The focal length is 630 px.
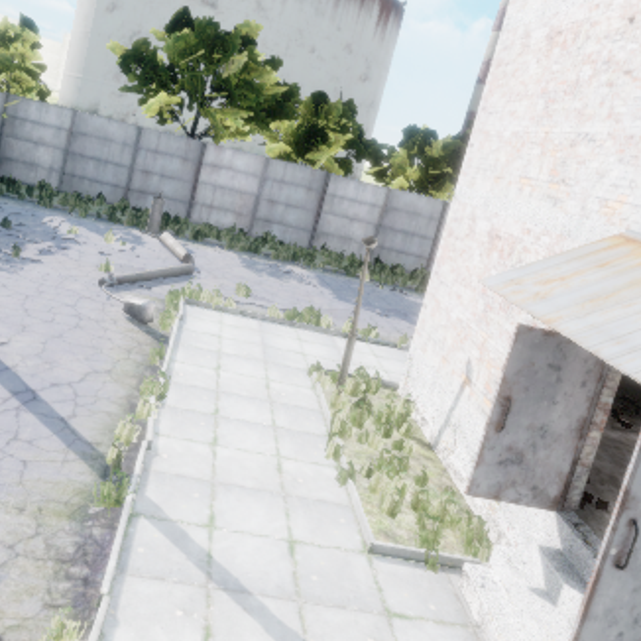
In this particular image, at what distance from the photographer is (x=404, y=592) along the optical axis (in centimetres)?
799

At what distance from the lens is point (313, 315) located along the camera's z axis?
1819 centimetres

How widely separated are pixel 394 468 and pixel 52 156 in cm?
2277

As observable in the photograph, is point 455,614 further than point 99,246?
No

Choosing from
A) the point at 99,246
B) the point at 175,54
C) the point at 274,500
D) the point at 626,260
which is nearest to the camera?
the point at 626,260

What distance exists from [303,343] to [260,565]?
8488 millimetres

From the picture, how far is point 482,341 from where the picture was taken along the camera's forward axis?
35.5 ft

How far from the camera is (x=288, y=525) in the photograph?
8549 millimetres

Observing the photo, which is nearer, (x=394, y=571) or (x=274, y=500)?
(x=394, y=571)

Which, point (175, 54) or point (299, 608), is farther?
point (175, 54)

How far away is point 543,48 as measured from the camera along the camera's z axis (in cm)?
1039

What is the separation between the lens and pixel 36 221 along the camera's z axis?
2052 cm

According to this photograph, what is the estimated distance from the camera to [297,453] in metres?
10.4

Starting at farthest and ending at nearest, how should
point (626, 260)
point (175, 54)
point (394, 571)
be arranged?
point (175, 54) > point (394, 571) > point (626, 260)

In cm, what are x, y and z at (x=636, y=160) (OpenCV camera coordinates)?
(384, -201, 769)

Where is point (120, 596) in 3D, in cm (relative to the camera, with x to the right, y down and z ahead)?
(-201, 267, 665)

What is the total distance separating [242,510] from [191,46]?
77.7ft

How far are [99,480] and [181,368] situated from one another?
4.21 m

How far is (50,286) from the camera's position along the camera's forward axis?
14.8 meters

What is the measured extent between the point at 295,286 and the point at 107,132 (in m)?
12.0

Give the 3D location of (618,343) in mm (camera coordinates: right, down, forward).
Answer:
(2396, 134, 5320)

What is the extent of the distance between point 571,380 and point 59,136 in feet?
82.0

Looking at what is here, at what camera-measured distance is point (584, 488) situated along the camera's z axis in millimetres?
9145
